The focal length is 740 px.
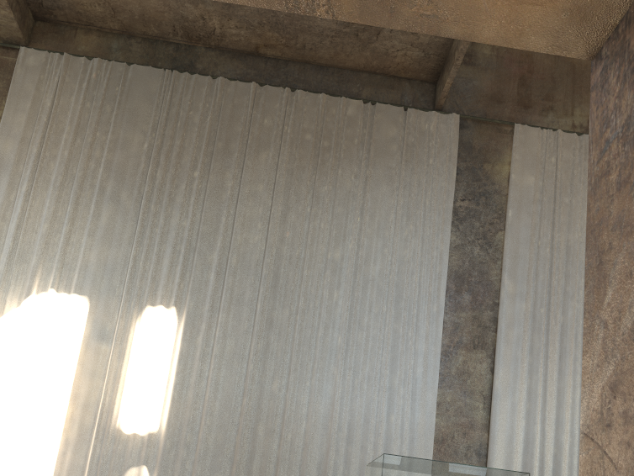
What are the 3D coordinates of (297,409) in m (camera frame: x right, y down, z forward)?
(-0.30, 2.64, 11.16)

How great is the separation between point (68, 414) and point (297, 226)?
468cm

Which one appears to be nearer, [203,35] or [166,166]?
[166,166]

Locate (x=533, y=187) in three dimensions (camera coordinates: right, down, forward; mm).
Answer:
(3723, -851, 13022)

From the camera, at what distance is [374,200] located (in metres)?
12.7

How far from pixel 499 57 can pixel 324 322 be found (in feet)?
20.1

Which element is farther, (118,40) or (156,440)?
(118,40)

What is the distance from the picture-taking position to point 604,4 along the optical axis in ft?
13.0

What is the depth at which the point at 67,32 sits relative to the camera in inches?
537

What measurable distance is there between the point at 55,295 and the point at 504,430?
7.36 m

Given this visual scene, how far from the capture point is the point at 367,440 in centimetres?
1103

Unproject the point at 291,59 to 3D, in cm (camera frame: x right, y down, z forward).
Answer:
(-46, -313, 1376)

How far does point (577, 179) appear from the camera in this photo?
1315cm

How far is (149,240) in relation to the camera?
1204 centimetres

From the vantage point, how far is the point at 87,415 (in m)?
10.9

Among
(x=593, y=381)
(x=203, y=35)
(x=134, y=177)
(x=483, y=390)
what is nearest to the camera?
(x=593, y=381)

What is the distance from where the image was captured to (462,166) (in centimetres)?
1327

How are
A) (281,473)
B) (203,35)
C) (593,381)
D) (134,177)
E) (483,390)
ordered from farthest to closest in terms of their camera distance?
(203,35) → (134,177) → (483,390) → (281,473) → (593,381)

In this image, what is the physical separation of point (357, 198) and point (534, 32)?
8464 mm

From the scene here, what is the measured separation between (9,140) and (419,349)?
24.8 ft

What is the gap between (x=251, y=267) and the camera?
12.0 meters

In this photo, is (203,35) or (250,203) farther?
(203,35)

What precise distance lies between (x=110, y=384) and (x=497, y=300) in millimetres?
6408
